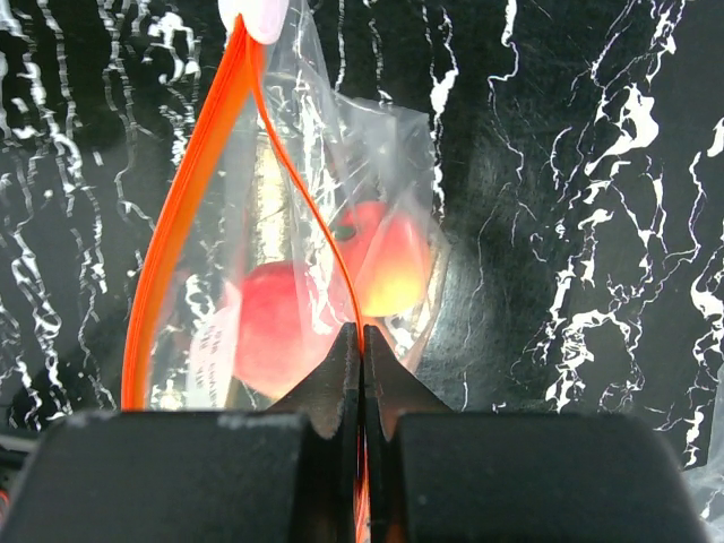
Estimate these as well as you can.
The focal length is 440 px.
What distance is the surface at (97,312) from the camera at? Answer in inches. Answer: 15.5
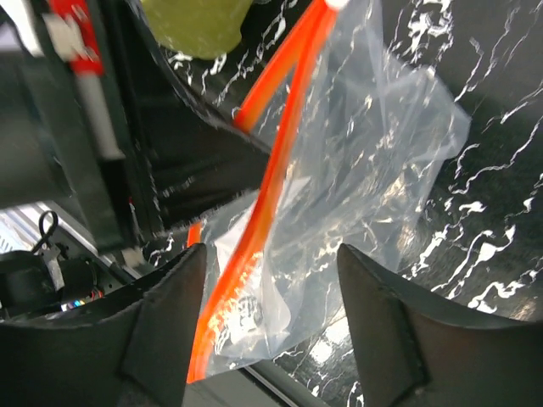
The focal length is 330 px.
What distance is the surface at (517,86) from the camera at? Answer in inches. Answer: 13.0
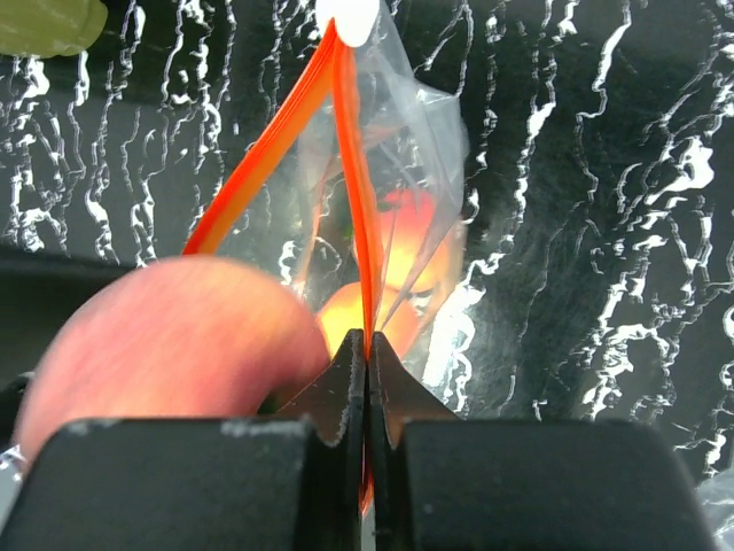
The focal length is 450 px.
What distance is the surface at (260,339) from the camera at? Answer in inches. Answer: 4.3
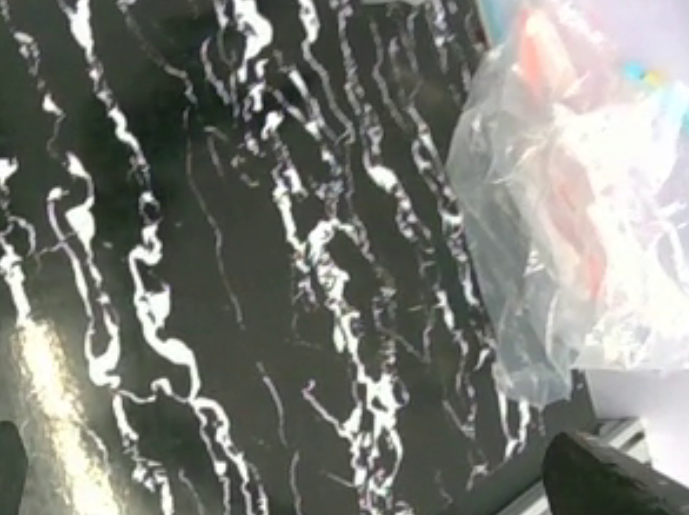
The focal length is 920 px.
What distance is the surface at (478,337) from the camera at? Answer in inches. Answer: 27.6
